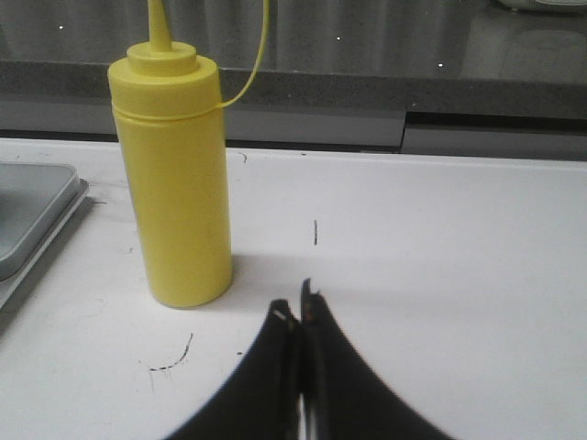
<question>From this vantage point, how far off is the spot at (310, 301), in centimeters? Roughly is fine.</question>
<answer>11</answer>
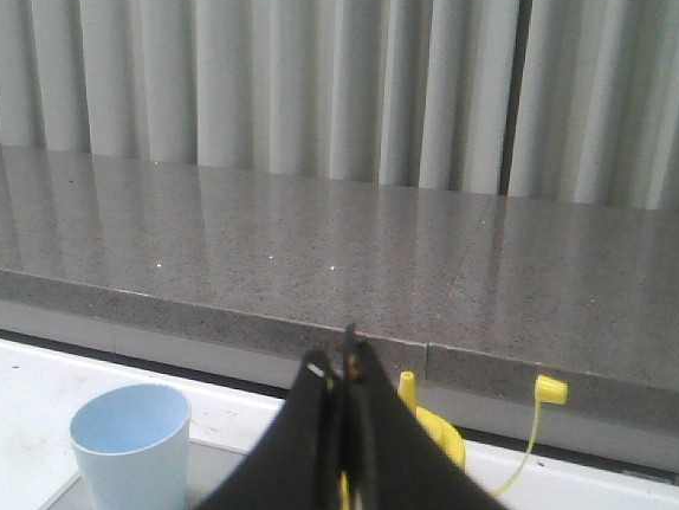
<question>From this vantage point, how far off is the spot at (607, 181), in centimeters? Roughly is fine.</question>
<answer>103</answer>
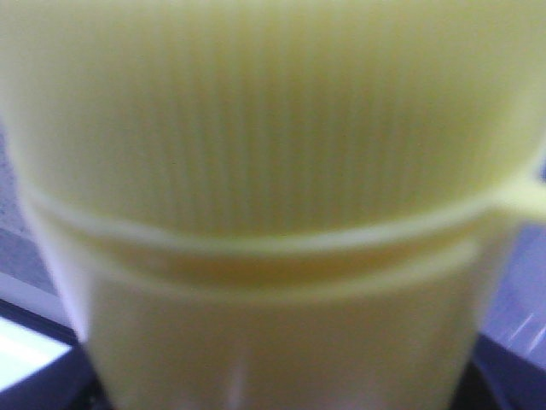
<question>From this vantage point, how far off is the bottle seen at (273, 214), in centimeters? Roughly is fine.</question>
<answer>16</answer>
